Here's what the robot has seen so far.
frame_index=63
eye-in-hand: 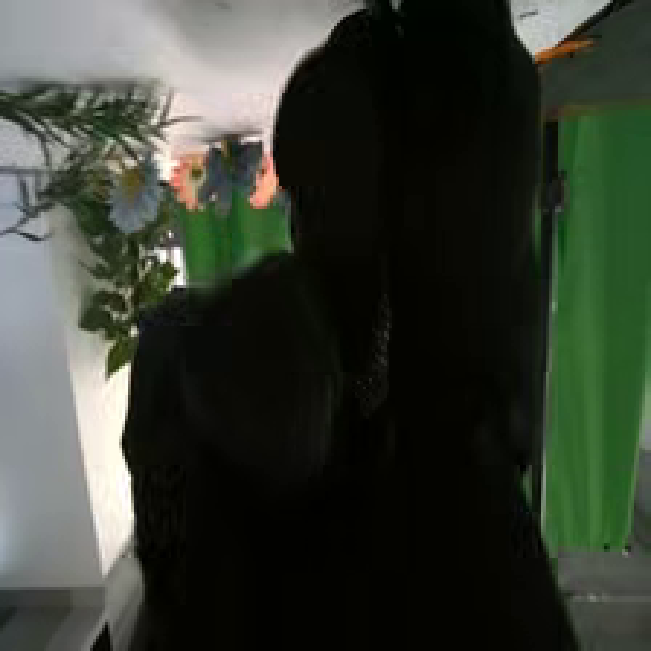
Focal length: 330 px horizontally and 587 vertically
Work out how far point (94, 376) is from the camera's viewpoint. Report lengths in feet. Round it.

Around 9 feet

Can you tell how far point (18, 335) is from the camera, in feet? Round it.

Around 8 feet

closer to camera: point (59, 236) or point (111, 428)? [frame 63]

Point (59, 236)

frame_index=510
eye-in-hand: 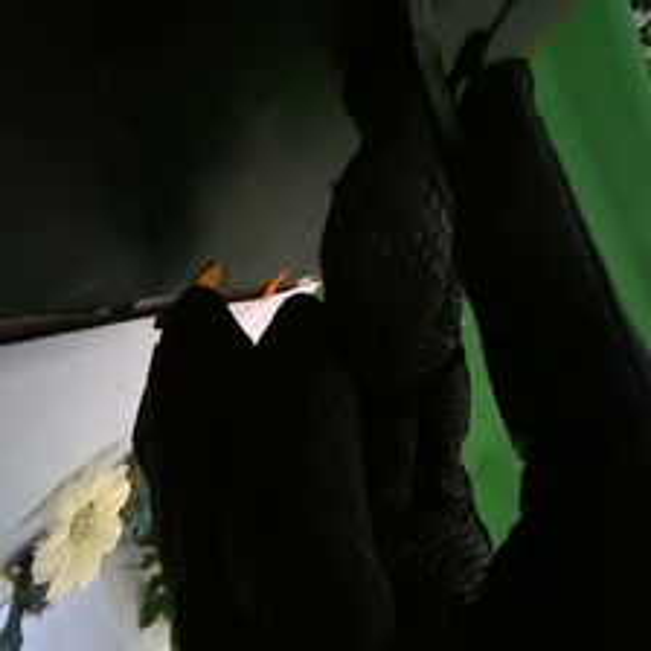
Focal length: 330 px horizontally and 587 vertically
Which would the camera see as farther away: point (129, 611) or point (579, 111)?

Point (129, 611)

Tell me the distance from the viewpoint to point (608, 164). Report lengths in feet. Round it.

Around 4 feet

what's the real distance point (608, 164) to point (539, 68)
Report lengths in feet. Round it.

Around 1 foot

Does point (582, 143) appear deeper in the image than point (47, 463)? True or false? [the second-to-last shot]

False

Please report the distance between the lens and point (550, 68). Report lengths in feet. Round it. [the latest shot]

Around 4 feet

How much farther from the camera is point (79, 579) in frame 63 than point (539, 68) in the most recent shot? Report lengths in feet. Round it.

5 feet

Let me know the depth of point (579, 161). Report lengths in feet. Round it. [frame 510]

Around 4 feet

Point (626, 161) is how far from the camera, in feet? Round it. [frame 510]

Around 4 feet

